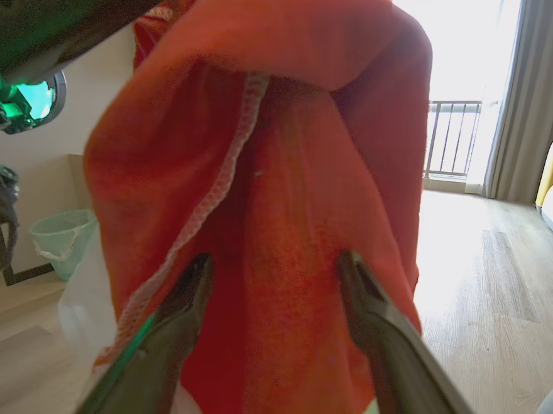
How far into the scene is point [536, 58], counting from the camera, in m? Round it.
approx. 2.63 m
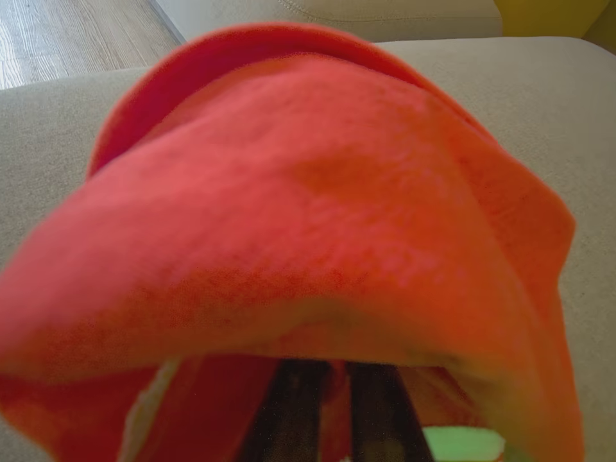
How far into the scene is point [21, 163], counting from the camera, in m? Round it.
approx. 0.20 m
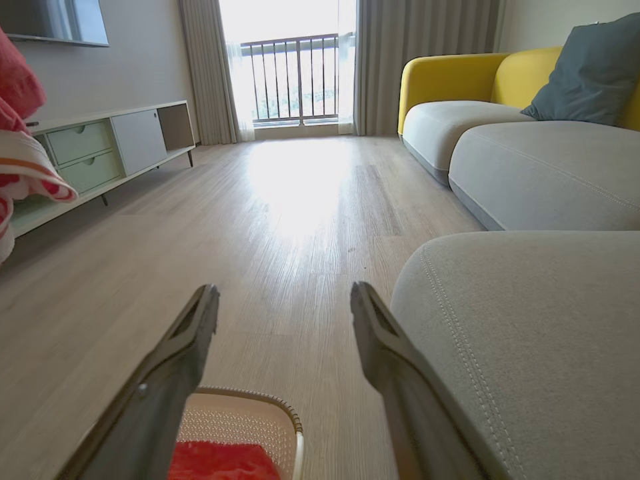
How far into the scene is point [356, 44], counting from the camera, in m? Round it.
approx. 3.06 m
